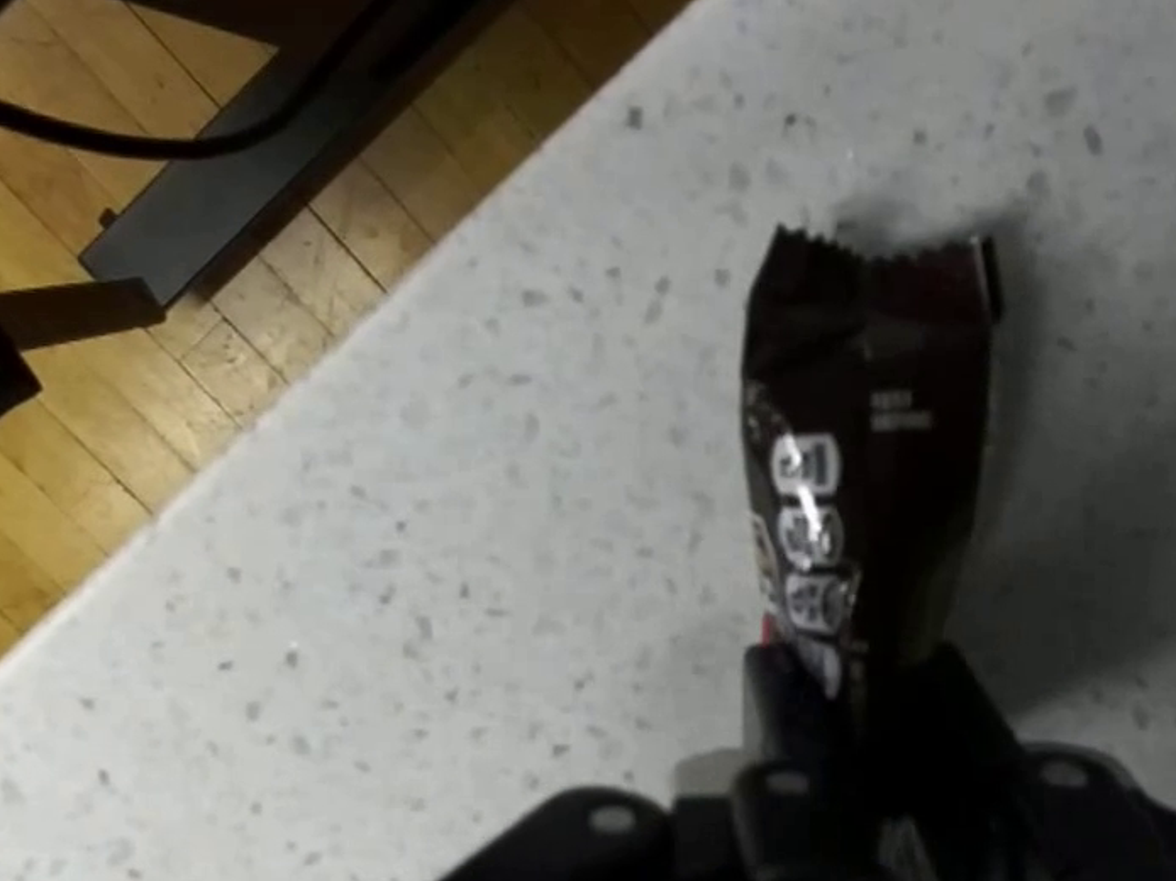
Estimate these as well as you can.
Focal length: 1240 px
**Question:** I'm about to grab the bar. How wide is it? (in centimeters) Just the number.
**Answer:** 2.7

